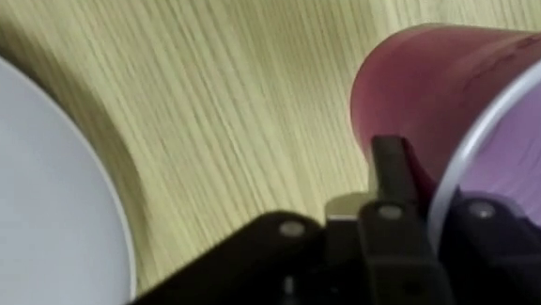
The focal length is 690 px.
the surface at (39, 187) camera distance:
30.1 cm
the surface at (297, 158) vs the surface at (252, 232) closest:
the surface at (252, 232)
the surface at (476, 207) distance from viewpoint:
13.0 cm
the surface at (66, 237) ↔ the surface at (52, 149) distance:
4.3 cm
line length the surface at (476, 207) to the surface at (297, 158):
19.1 cm
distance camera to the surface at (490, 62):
14.8 cm
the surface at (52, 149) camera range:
29.3 cm
